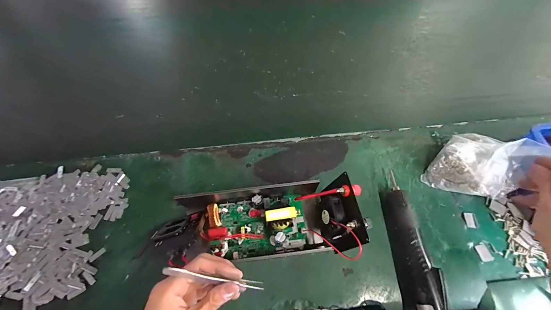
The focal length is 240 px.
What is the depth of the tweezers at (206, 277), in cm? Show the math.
Opposite edges: (161, 270), (263, 288)
Real span parallel to the image plane ≈ 11.7 cm
Apparent span = √((263 − 161)² + (288 − 270)²) = 104 px
Depth = focal length × real span / apparent span = 240 × 11.7 / 104 = 27.0 cm
